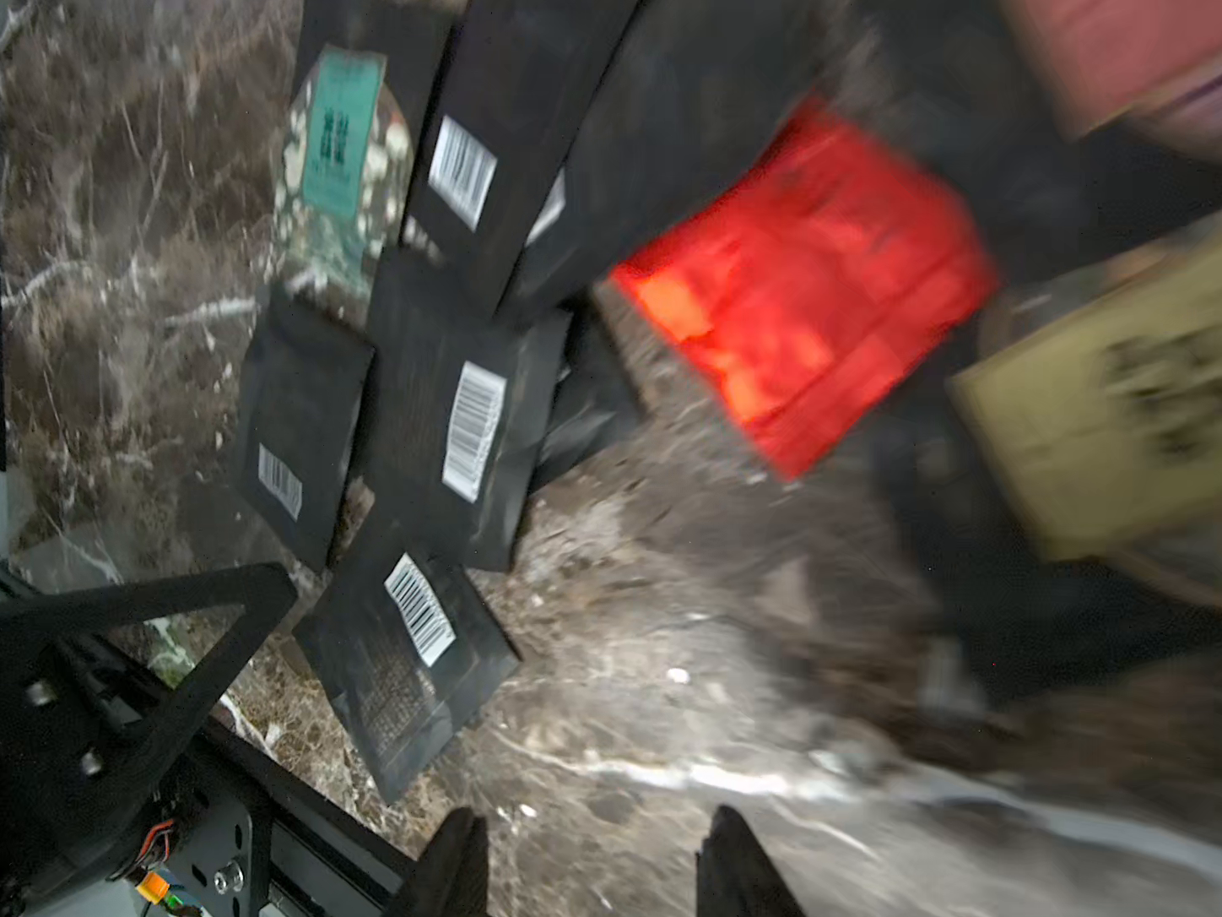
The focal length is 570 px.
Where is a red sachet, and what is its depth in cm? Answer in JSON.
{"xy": [808, 281], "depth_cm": 11.7}
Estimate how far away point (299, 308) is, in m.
0.221
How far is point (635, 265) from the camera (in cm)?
13.3
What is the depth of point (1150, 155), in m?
0.095
